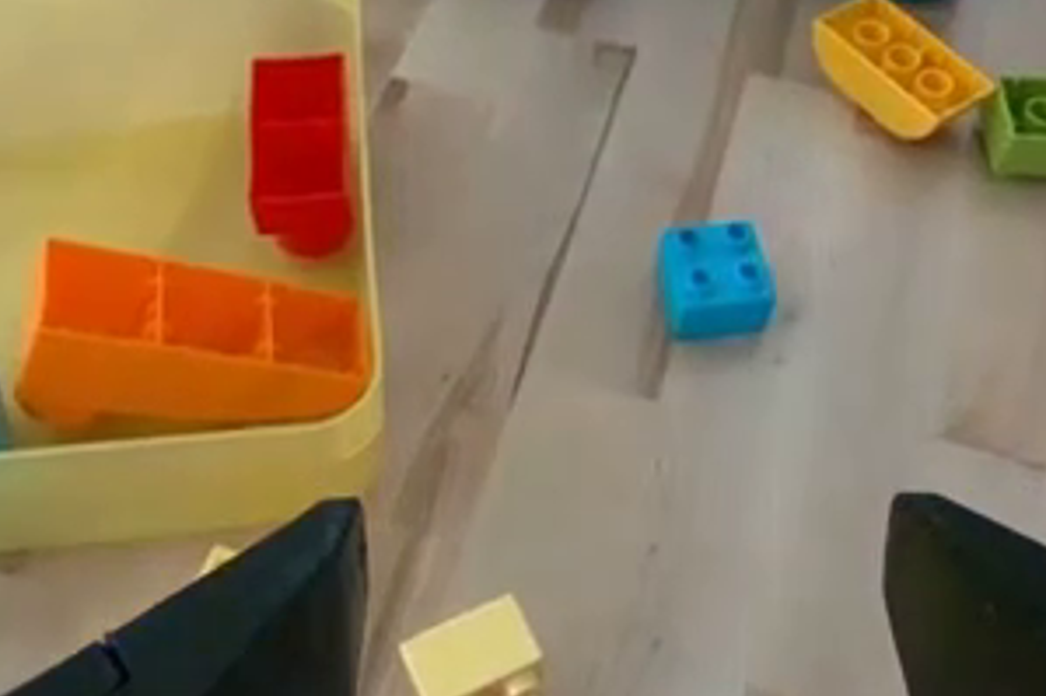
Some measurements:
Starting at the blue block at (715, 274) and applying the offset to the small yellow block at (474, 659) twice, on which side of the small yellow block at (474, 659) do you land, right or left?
Left.
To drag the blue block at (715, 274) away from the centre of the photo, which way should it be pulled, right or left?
Right.
